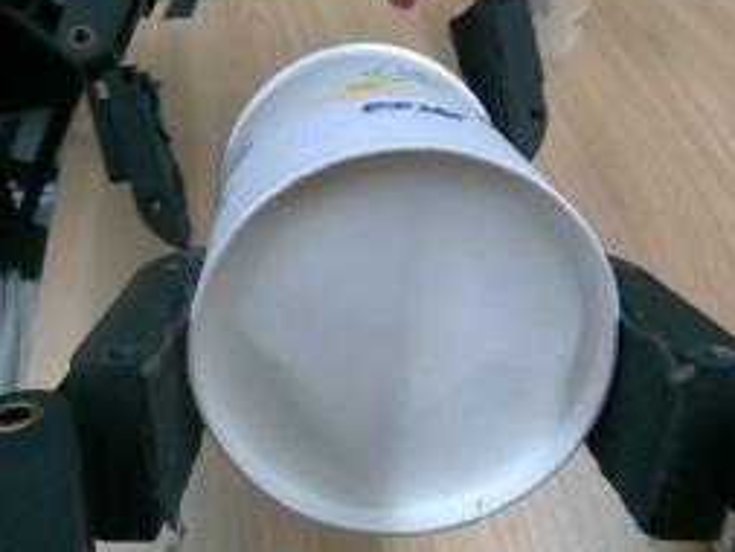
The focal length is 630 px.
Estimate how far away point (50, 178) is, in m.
0.376
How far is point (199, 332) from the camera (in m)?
0.077
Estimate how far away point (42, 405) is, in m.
0.068
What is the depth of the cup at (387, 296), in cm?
7.6
